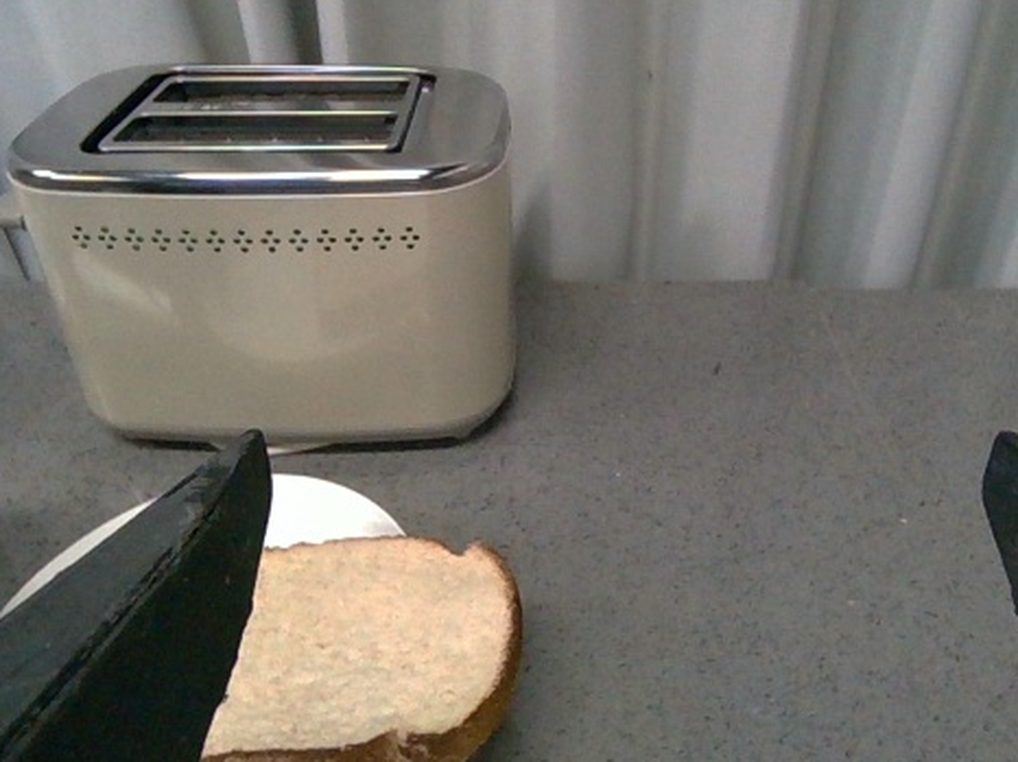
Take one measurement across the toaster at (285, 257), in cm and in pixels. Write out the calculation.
Actual span ≈ 23.6 cm
Opposite edges: (40, 257), (510, 257)
Span in pixels = 510 - 40 = 470 px
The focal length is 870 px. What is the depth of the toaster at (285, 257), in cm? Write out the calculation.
Depth = focal length · actual span / span in pixels = 870 · 23.6 / 470 = 43.7 cm
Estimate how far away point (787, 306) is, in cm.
64.3
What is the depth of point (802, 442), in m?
0.513
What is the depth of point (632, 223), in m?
0.706
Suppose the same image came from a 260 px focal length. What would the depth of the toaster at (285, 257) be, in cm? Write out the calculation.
Depth = focal length · actual span / span in pixels = 260 · 23.6 / 470 = 13.1 cm
